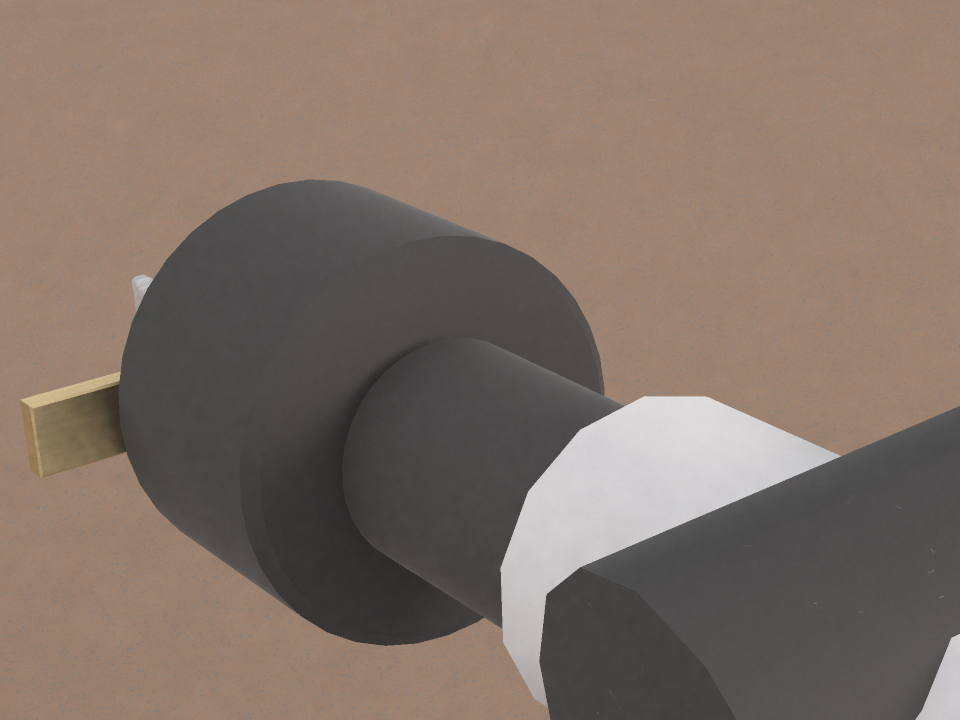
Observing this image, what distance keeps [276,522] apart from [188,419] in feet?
0.098

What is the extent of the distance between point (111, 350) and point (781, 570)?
221.5 cm

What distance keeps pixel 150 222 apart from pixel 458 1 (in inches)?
21.60

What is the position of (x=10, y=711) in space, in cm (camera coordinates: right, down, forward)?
(-39.2, 29.4, 213.5)

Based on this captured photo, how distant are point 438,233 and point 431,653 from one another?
1.681 m

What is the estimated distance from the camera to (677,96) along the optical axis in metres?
2.848

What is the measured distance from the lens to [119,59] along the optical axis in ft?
9.847

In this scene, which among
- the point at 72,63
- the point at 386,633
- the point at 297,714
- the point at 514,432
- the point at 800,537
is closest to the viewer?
the point at 800,537

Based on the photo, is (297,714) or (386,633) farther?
(297,714)

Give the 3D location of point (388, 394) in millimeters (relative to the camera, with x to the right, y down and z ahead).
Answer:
(-17, 7, 483)

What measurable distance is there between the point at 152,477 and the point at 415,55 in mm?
2465

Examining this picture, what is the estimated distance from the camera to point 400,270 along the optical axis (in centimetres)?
48.8

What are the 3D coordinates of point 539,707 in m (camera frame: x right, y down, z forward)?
(0.049, 0.285, 2.095)

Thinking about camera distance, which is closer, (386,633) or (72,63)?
(386,633)

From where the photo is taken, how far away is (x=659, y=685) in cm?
36.3

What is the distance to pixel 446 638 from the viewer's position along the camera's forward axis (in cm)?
216.9

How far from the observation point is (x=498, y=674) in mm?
2130

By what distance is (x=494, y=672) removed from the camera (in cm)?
213.2

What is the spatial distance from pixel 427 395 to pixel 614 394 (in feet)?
6.405

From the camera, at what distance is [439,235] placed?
1.625 ft

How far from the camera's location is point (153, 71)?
9.755 ft

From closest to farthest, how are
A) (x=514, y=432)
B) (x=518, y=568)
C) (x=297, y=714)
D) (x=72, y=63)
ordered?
(x=518, y=568)
(x=514, y=432)
(x=297, y=714)
(x=72, y=63)
